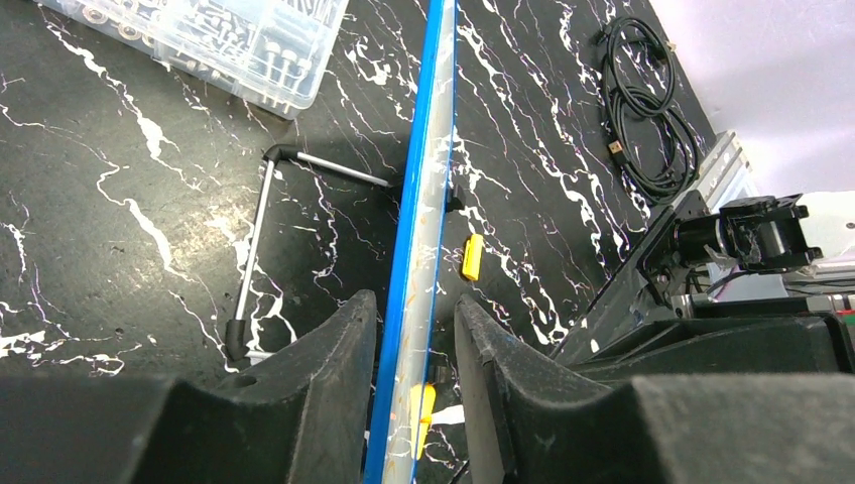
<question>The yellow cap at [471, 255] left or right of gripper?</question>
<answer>right</answer>
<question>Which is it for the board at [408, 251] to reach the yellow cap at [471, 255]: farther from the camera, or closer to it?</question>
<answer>farther</answer>
